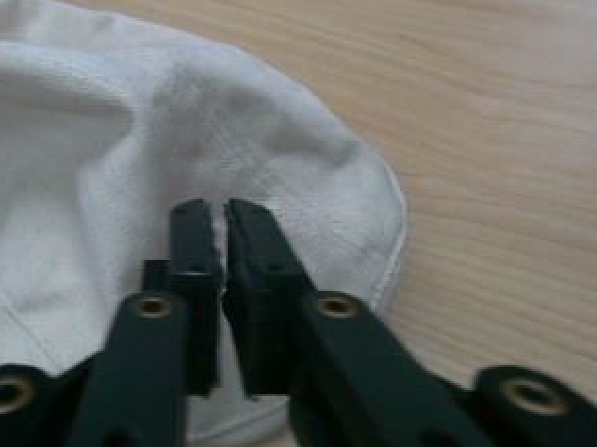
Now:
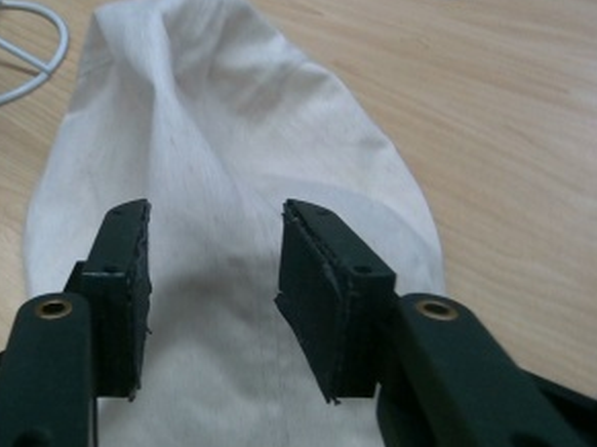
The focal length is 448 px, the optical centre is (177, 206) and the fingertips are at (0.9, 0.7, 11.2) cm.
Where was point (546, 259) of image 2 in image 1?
[447, 172]
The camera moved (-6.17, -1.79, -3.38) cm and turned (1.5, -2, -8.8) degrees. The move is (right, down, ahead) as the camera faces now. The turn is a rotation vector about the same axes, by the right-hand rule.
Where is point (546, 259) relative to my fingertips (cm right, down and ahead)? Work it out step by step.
Match in image 1: (447, 172)
Lens distortion: small
With the camera's turn undone = (447, 172) rotated by (-1.5, 2, 8.8) degrees = (470, 227)
Parallax in x = 470 - 546 = -76 px
Pixels from centre = 470 - 177 = 293 px
Depth = (focal length × move right - pixels from centre × move ahead) / parallax = (448 × (-6.17) - 293 × (-3.38)) / (-76) = (-2764.16 - (-990.34)) / (-76) = -1773.82 / (-76) = 23.3 cm
Right of the camera ≈ 19.4 cm
Down from the camera ≈ 2.8 cm
From the fingertips = (right, down, depth) - fingertips = (19.4, 2.8, 23.3) - (0.9, 0.7, 11.2) = (18.5, 2.1, 12.1) cm
Would closing now pinch that exact spot? no
